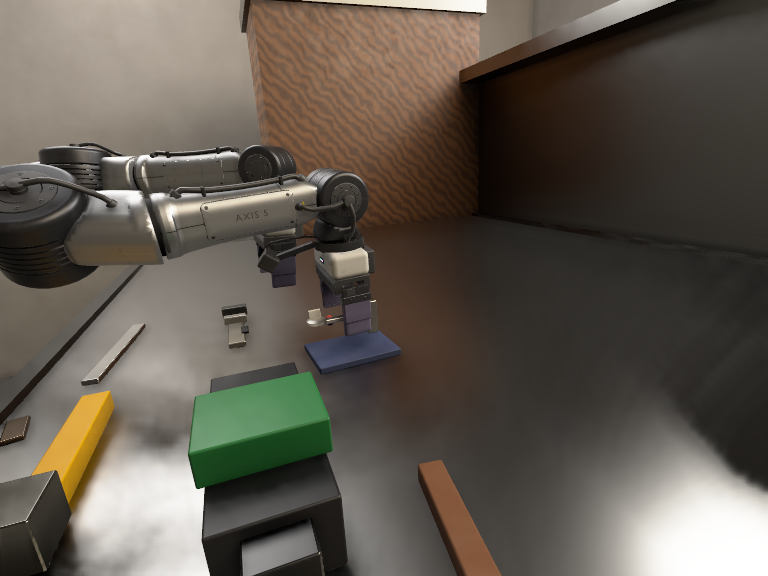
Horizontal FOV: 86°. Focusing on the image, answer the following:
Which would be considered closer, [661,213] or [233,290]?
[233,290]

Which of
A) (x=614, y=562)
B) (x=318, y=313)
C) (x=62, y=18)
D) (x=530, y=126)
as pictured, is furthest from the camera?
(x=62, y=18)

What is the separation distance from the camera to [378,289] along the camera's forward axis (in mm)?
913

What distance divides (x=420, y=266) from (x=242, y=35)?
2.259 m

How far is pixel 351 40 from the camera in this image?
1621 millimetres

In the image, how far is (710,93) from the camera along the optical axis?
3.260 feet

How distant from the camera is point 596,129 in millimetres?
1309

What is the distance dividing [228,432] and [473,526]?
0.600 ft

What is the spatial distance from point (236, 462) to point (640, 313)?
0.673 metres

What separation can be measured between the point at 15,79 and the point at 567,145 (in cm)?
277.8

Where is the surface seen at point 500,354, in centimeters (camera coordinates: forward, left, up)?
(57.9, -16.2, -9.3)

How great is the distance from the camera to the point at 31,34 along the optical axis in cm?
218.6

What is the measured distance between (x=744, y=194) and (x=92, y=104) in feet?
9.714

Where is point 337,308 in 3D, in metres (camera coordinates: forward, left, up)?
(0.807, 0.090, -0.040)

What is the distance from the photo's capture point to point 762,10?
2.881 ft

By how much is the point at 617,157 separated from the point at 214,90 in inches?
90.90

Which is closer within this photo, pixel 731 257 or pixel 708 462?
pixel 708 462

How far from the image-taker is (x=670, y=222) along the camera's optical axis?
1.132 metres

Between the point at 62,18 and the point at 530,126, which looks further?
the point at 62,18

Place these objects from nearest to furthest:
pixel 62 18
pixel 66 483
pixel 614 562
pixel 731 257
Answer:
pixel 614 562, pixel 66 483, pixel 731 257, pixel 62 18

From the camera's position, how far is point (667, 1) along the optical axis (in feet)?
3.146

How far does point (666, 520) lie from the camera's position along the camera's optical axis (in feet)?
1.005

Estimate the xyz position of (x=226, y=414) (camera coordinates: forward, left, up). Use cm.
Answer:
(30.9, 11.7, -9.4)
